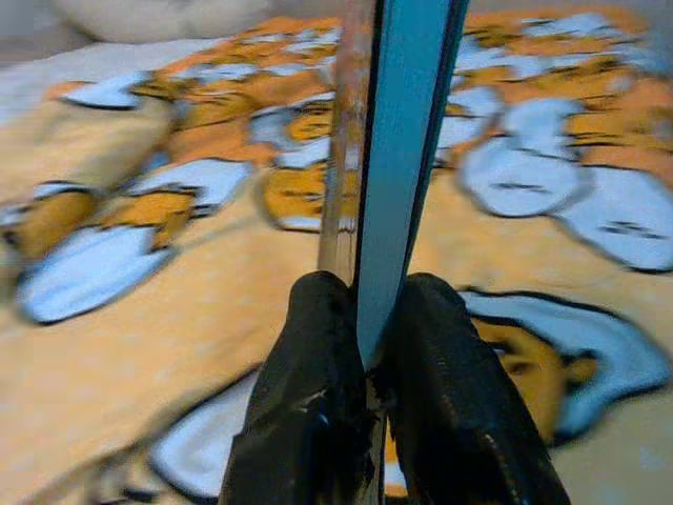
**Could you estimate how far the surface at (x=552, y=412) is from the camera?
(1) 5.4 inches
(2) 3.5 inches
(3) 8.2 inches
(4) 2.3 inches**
(3)

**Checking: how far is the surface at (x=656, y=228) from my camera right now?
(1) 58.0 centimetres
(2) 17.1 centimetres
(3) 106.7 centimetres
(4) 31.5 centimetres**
(4)

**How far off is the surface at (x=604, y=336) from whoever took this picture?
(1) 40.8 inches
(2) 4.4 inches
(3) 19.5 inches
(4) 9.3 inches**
(4)

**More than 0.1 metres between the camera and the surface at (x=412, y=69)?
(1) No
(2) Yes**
(1)

